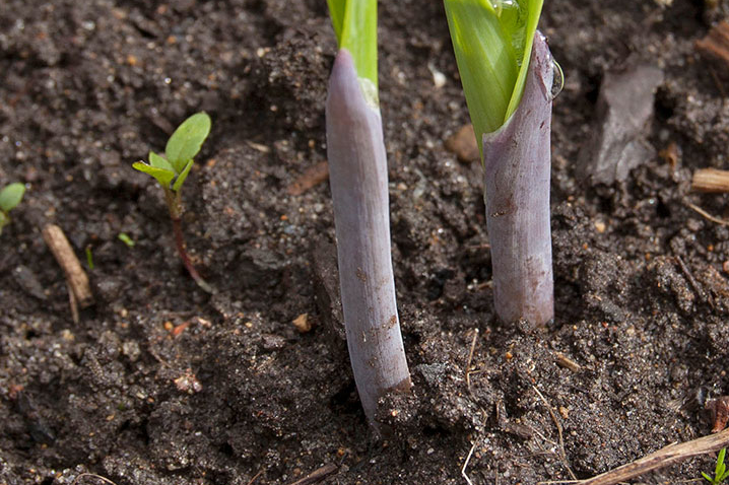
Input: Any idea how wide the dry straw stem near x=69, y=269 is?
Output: Approximately 0.3 centimetres.
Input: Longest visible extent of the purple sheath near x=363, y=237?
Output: Approximately 4.9 centimetres.
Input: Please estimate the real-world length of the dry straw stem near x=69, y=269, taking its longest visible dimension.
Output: Approximately 1.5 centimetres.
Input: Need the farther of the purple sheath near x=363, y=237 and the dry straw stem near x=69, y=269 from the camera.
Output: The dry straw stem.
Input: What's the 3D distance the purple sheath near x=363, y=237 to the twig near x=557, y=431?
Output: Approximately 4.4 centimetres.
